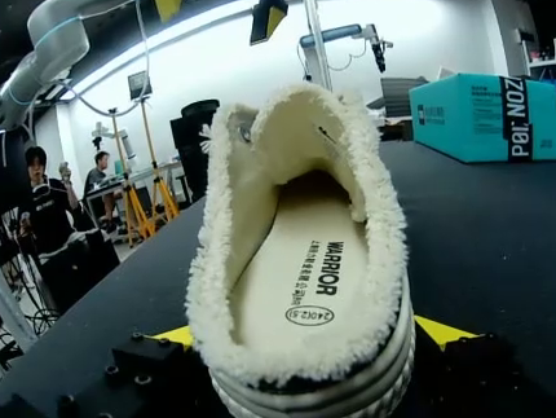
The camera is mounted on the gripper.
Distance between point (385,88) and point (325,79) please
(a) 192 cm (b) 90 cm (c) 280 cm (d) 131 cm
(a) 192 cm

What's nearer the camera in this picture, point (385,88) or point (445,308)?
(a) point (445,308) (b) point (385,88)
(a) point (445,308)

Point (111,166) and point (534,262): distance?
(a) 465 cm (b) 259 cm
(a) 465 cm

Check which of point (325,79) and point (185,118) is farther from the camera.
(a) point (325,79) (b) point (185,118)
(b) point (185,118)

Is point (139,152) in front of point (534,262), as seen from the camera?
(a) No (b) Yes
(a) No

